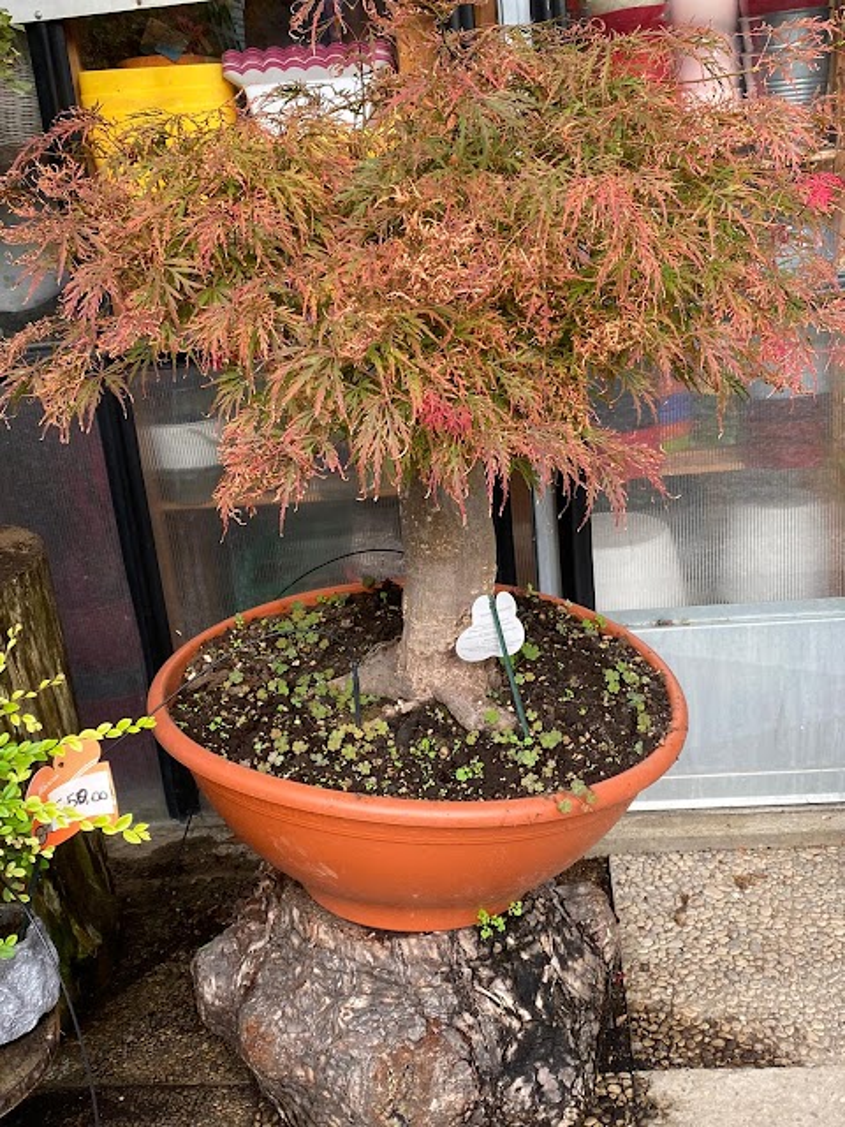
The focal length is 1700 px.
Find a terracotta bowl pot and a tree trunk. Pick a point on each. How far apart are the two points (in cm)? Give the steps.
Terracotta bowl pot: at (407, 833), depth ≈ 161.8 cm
Tree trunk: at (440, 604), depth ≈ 176.1 cm
Offset across the image ≈ 21.7 cm
Depth offset = 176.1 - 161.8 = 14.3 cm
Distance = √(offset across the image² + depth offset²) = √(21.7² + 14.3²) = 26.0 cm
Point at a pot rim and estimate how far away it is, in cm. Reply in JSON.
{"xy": [405, 805], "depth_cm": 160.6}
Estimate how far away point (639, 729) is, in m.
1.742
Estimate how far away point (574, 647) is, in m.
1.877
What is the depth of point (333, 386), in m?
1.417
